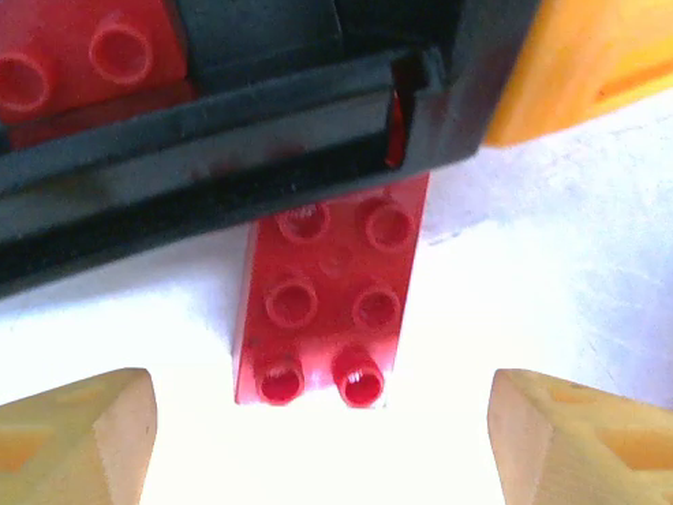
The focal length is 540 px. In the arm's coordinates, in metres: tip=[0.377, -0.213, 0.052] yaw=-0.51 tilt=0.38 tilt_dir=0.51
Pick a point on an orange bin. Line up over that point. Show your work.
Orange bin: pixel (572, 18)
Going straight down, the gripper lands at: (307, 362)
Offset right in the image: about 0.024 m
Offset up in the image: about 0.059 m
Image right, in the arm's axes = (cos(yaw), sin(yaw)) = (cos(-0.51), sin(-0.51)) = (0.873, -0.488)
Image up, in the arm's axes = (-sin(yaw), cos(yaw)) = (0.488, 0.873)
Move = offset right * image right + offset up * image up = 0.024 * (0.873, -0.488) + 0.059 * (0.488, 0.873) = (0.050, 0.040) m
Target = tip + move = (0.377, -0.213) + (0.050, 0.040) = (0.427, -0.173) m
Length of the move = sqrt(0.050^2 + 0.040^2) = 0.064 m
Already lined up (within 0.02 m)? 0.064 >= 0.02, so no
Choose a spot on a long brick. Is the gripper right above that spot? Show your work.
Long brick: pixel (329, 300)
Going straight down, the gripper lands at: (307, 362)
Offset right in the image: about 0.004 m
Offset up in the image: about 0.013 m
Image right, in the arm's axes = (cos(yaw), sin(yaw)) = (cos(-0.51), sin(-0.51)) = (0.873, -0.488)
Image up, in the arm's axes = (-sin(yaw), cos(yaw)) = (0.488, 0.873)
Move = offset right * image right + offset up * image up = 0.004 * (0.873, -0.488) + 0.013 * (0.488, 0.873) = (0.010, 0.009) m
Target = tip + move = (0.377, -0.213) + (0.010, 0.009) = (0.387, -0.204) m
Length of the move = sqrt(0.010^2 + 0.009^2) = 0.013 m
Lined up (within 0.02 m)? 0.013 < 0.02, so yes
